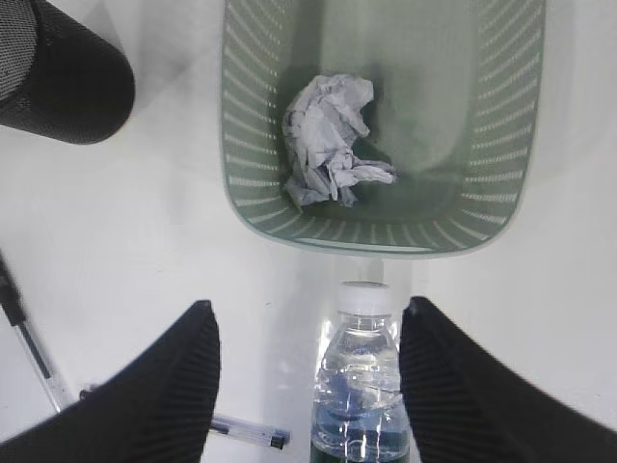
- Am I right that the point at [137, 414] is closer to the camera than the basket near [252, 145], or not? True or false?
= true
- In this picture, how far from the camera is the pen holder near [57, 82], in millimetres? Number only.
= 268
- whats closer to the camera the point at [99, 118] or the point at [523, 61]
= point at [523, 61]
